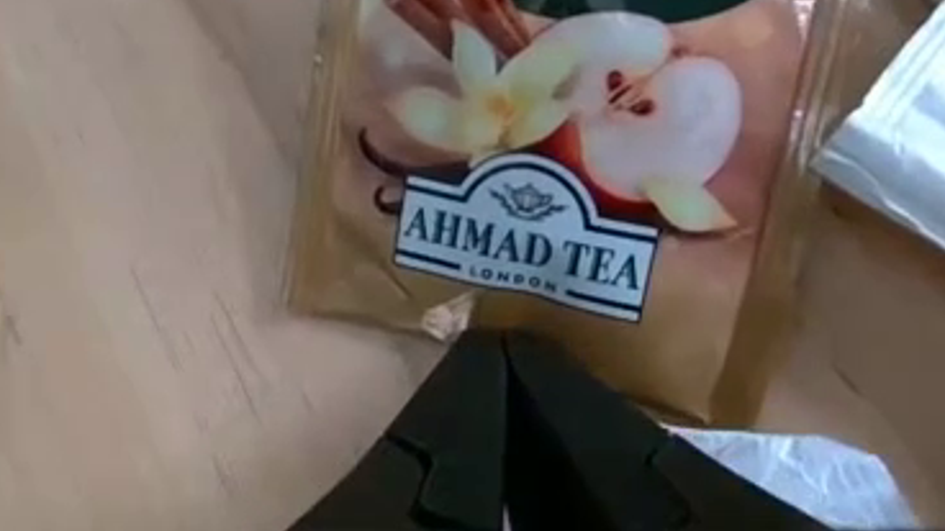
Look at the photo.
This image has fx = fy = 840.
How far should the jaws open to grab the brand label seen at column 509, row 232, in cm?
Best guess: 1.6 cm.
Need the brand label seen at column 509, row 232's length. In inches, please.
Maybe 1.2 in.
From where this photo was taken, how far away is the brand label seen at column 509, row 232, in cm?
Somewhere near 10.2 cm.
